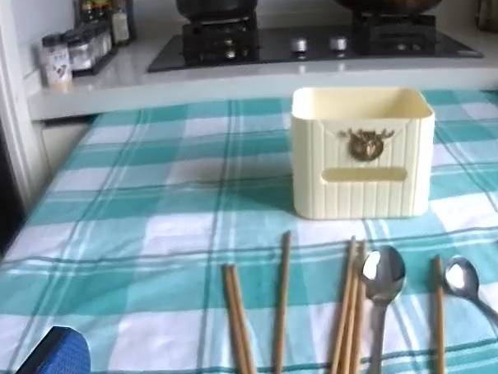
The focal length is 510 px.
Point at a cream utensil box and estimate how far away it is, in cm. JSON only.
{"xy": [360, 146], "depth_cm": 55.8}
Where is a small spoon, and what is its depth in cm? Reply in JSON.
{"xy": [460, 276], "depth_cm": 47.4}
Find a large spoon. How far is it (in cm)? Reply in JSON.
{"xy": [383, 268], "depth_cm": 48.6}
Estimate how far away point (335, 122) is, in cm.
54.8
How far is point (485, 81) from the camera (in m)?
1.018
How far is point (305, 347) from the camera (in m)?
0.419
